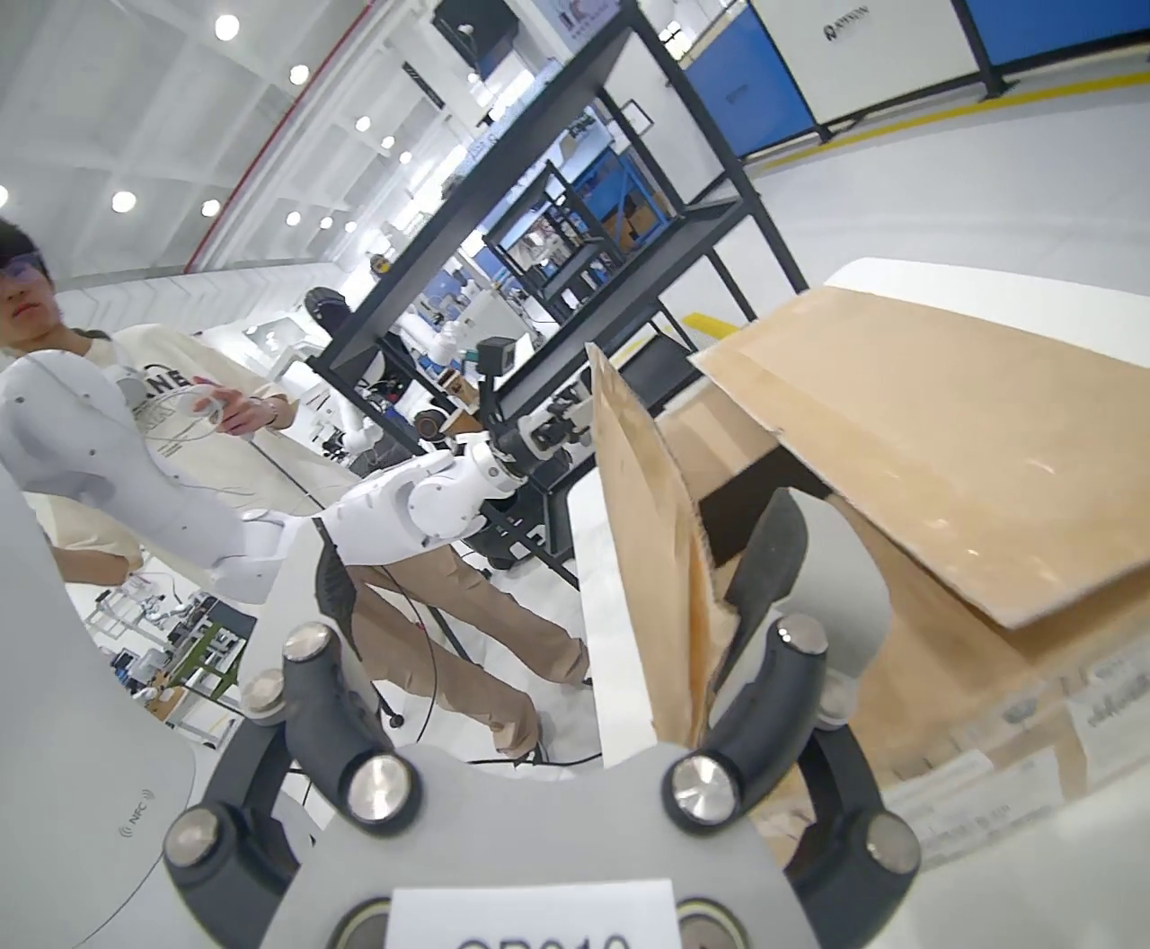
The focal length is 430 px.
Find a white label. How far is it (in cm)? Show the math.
Location: (588, 914)
Edge pixels: (390, 914), (676, 914)
Size in the image = 676 - 390 = 286 px
Physical size ≈ 3.2 cm
Depth = focal length × physical size / size in the image = 430 × 3.2 / 286 = 4.8 cm
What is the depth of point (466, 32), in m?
2.881
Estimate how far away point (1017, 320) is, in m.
0.377
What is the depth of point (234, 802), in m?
0.065
